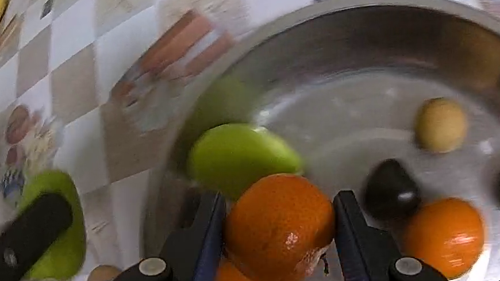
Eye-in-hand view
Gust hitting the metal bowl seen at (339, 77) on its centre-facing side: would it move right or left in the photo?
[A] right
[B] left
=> A
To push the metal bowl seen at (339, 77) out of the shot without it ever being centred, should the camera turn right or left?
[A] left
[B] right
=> A
